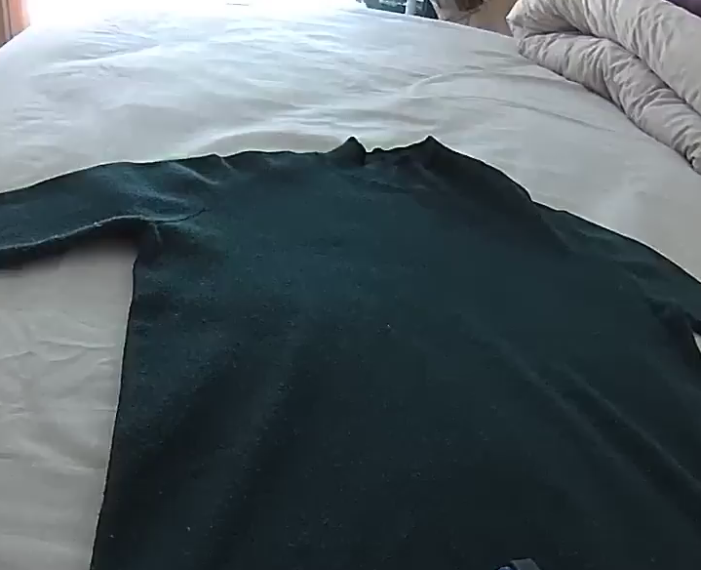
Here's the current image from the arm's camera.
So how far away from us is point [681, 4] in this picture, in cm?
126.6 cm from the camera.
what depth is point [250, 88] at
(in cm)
Estimated at 83.4 cm.
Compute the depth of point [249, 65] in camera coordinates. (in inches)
Maybe 36.9 in.
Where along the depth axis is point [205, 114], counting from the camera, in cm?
Approximately 72.3 cm.
